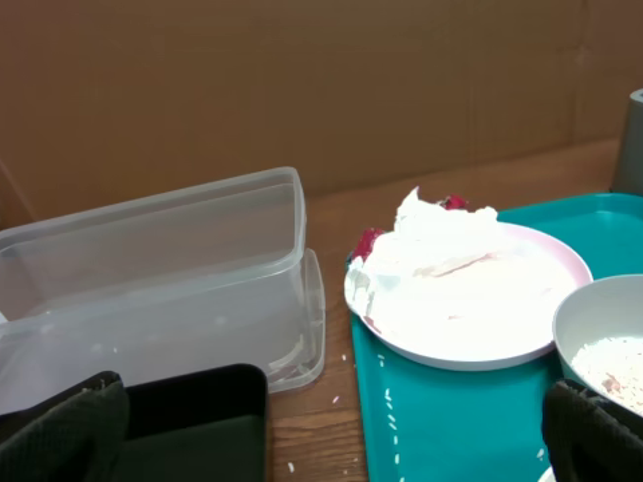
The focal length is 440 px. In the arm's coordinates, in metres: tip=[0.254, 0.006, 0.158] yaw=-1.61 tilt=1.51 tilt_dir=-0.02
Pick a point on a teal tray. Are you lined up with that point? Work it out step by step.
Teal tray: at (444, 418)
Spot straight below the gripper: below the picture
Offset right in the picture ≈ 0.038 m
Offset up in the picture ≈ 0.117 m
Picture right, in the arm's axes = (cos(yaw), sin(yaw)) = (cos(-1.61), sin(-1.61)) = (-0.039, -0.999)
Picture up, in the arm's axes = (-sin(yaw), cos(yaw)) = (0.999, -0.039)
Move = offset right × picture right + offset up × picture up = 0.038 × (-0.039, -0.999) + 0.117 × (0.999, -0.039) = (0.115, -0.043) m
Goal = tip + move = (0.254, 0.006) + (0.115, -0.043) = (0.369, -0.037) m
Length of the move = √(0.115² + (-0.043)²) = 0.123 m
Lined up (within 0.02 m)? 0.123 ≥ 0.02, so no
